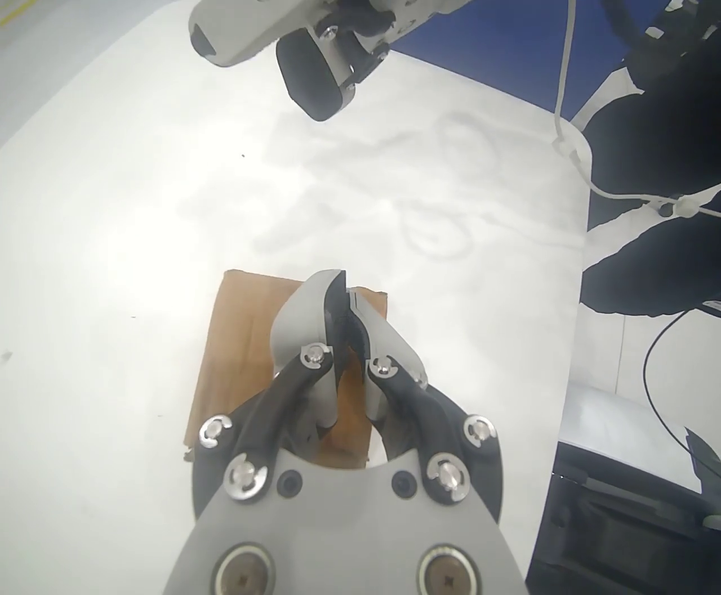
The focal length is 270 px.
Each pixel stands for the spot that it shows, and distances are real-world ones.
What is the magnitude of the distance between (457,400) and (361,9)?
228 millimetres

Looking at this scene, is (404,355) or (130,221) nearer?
(404,355)

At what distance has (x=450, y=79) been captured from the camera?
0.309 meters

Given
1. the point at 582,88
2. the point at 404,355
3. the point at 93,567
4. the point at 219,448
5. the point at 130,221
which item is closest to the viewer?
the point at 219,448

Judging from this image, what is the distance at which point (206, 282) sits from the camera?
0.706 feet

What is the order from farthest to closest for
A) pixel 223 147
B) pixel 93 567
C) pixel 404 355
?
pixel 223 147 → pixel 93 567 → pixel 404 355

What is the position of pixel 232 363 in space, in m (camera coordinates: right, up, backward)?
(-0.053, -0.029, -0.120)

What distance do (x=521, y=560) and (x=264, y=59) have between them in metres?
0.525

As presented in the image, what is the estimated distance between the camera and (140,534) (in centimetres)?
16.0

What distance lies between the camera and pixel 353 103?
28.6 centimetres

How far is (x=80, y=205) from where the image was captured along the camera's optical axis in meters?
0.230

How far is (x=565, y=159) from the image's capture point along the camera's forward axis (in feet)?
0.934

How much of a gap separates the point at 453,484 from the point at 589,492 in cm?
76.2

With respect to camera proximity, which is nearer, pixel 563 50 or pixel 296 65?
pixel 296 65

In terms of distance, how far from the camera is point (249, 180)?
0.813ft

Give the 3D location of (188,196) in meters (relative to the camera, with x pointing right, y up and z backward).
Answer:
(-0.147, 0.092, -0.239)

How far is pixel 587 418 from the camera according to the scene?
1.735ft

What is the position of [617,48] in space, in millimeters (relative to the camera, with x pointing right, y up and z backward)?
(305, 284, -261)

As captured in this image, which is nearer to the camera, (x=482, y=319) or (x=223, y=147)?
(x=482, y=319)

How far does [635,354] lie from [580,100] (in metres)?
1.139

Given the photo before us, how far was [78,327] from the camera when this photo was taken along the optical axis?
0.650ft

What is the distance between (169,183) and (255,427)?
26.3 cm

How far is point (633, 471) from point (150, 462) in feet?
2.738
